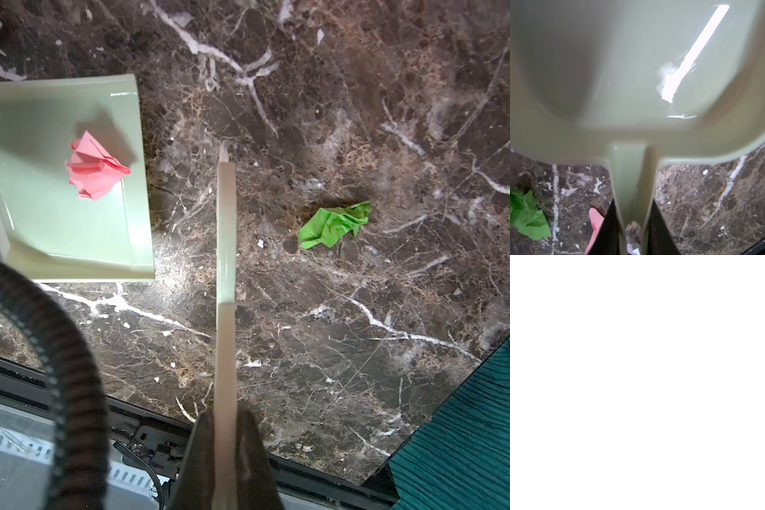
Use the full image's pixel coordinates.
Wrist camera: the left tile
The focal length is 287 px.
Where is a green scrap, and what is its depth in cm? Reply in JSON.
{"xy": [336, 225], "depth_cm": 25.8}
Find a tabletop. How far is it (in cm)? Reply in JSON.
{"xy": [391, 111], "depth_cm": 23.8}
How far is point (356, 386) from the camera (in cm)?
34.7
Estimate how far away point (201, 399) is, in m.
0.34
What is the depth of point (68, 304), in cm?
28.4
